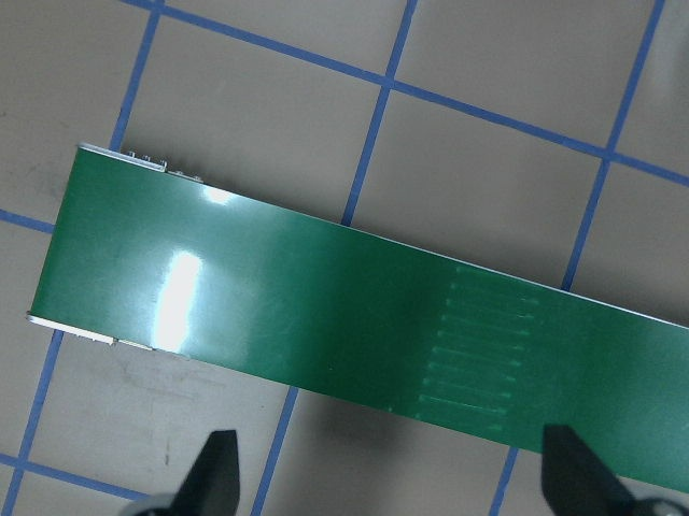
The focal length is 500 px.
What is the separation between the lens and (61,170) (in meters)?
0.493

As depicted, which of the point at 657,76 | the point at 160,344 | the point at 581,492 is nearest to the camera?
the point at 581,492

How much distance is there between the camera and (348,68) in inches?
19.97

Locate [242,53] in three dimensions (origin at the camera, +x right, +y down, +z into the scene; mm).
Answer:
(-109, -203, 501)

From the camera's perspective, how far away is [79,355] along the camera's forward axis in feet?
1.633

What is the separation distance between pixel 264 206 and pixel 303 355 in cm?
13.4

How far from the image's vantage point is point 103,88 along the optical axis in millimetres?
494

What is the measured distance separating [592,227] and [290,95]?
0.345 meters

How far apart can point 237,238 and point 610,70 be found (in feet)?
1.392

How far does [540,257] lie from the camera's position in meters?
0.524

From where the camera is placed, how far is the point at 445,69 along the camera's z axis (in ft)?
1.683

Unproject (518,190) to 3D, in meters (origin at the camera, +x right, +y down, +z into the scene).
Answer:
(0.175, -0.067, 0.521)

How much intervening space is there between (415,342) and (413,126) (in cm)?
22.3

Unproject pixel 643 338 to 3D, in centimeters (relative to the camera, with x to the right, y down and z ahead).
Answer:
(26.8, 7.6, 45.5)

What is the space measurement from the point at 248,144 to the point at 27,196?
0.733ft

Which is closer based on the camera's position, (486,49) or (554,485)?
(554,485)

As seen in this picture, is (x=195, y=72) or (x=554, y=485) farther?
(x=195, y=72)

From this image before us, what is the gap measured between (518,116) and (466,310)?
0.220 meters

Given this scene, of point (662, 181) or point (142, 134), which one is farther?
point (662, 181)

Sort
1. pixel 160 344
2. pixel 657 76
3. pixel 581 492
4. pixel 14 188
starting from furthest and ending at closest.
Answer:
pixel 657 76 > pixel 14 188 > pixel 160 344 > pixel 581 492

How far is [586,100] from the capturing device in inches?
20.58

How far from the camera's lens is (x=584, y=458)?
0.124m

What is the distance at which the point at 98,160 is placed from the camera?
42.1 centimetres
